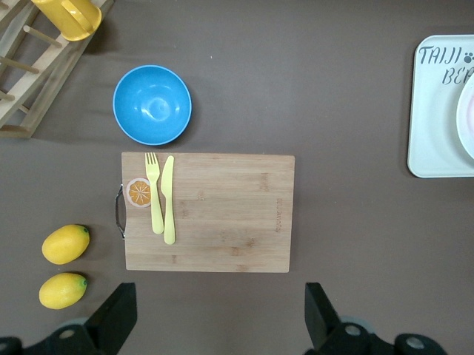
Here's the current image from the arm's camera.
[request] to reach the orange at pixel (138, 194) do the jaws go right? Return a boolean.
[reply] False
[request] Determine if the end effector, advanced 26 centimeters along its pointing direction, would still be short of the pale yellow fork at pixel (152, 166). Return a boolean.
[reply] True
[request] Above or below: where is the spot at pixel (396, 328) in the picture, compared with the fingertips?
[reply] Below.
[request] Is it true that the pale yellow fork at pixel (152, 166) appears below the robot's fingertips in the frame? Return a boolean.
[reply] False.
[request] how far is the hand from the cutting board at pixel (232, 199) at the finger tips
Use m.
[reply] About 0.395 meters.
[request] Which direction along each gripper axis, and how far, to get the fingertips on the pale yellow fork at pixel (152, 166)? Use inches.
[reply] 6.1 inches left / 2.2 inches up / 15.1 inches forward.
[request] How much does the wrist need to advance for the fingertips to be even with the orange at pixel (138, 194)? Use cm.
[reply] About 38.8 centimeters.
